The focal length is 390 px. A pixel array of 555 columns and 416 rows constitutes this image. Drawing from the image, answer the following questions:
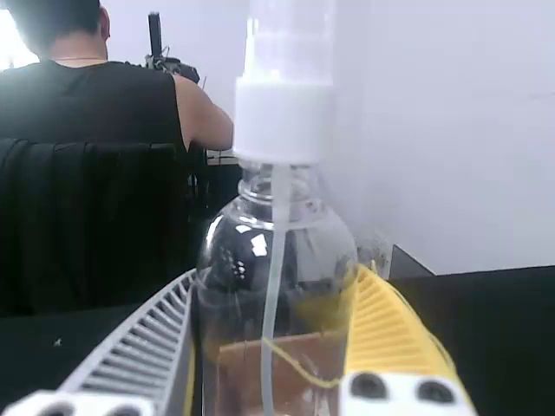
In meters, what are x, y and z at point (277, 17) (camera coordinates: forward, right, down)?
(0.095, 0.003, -0.044)

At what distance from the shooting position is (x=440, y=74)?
1.151 meters

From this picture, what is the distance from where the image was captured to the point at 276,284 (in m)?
0.098

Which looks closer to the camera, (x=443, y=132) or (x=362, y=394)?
(x=362, y=394)

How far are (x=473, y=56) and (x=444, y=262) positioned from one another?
1.869 ft

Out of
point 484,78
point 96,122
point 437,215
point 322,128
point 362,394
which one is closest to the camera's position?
point 362,394

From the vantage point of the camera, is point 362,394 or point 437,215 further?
point 437,215

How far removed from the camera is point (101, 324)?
0.450 metres

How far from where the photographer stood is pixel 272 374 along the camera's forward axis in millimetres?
101

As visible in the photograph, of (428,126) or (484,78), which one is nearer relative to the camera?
(484,78)

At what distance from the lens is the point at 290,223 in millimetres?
99

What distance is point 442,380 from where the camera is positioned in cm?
7.7

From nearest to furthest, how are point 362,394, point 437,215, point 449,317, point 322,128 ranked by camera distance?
point 362,394 → point 322,128 → point 449,317 → point 437,215

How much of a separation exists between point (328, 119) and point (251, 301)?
5.0cm

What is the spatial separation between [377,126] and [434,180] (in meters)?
0.425

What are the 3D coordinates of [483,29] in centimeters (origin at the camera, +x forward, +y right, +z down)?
(96.9, 53.0, -42.3)

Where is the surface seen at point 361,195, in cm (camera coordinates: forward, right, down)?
(173.9, 41.4, -3.0)

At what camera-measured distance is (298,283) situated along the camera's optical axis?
99mm

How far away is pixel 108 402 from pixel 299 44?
3.39 inches

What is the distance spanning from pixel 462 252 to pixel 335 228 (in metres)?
1.116

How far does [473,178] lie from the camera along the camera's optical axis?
3.387ft

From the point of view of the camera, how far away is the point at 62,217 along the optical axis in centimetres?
56.6

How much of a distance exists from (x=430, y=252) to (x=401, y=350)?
1.253m
